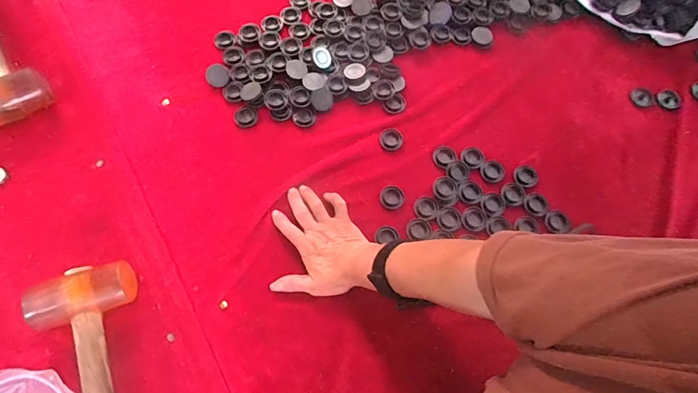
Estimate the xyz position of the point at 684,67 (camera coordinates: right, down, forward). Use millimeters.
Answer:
(551, -211, 672)

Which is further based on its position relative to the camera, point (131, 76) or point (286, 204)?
point (131, 76)

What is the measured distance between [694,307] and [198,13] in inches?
28.01

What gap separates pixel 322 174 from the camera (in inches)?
22.86

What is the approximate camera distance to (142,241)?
0.540m

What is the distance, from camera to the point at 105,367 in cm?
46.3

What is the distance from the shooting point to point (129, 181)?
0.566 meters

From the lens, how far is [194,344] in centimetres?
50.2

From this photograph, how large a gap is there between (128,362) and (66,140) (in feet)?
1.050

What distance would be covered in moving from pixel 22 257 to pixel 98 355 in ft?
0.619

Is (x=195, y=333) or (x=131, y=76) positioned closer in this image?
(x=195, y=333)

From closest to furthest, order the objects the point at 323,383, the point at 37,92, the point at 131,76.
the point at 323,383, the point at 37,92, the point at 131,76

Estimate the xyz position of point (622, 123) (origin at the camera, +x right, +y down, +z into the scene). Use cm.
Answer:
(44.9, -12.0, 66.9)

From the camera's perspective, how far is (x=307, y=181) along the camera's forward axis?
0.575 meters

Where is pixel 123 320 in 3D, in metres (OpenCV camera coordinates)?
(-0.277, 0.153, 0.503)

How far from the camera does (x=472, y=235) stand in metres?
0.554

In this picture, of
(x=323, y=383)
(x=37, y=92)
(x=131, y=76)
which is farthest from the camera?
(x=131, y=76)

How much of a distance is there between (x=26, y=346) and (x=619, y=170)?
86.3 centimetres

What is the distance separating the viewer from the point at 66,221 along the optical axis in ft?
1.791

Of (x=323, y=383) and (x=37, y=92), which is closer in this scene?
(x=323, y=383)

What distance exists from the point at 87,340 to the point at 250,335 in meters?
0.180

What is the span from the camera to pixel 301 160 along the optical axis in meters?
0.583

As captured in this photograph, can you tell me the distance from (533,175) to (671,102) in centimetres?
27.7
